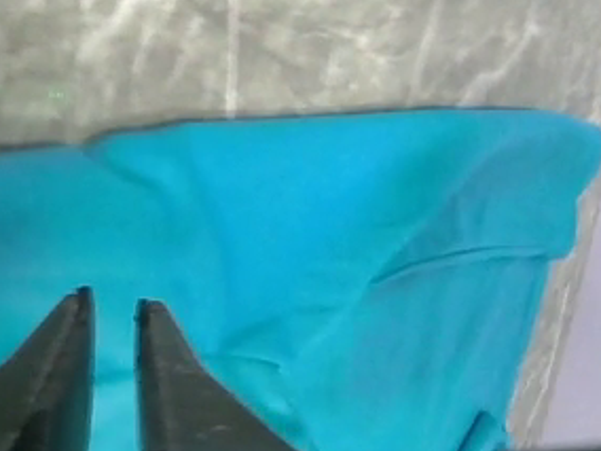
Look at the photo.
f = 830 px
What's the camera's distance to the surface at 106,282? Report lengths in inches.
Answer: about 9.0 inches
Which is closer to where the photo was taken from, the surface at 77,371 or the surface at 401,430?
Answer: the surface at 77,371
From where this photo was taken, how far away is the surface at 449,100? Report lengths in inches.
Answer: about 17.2 inches
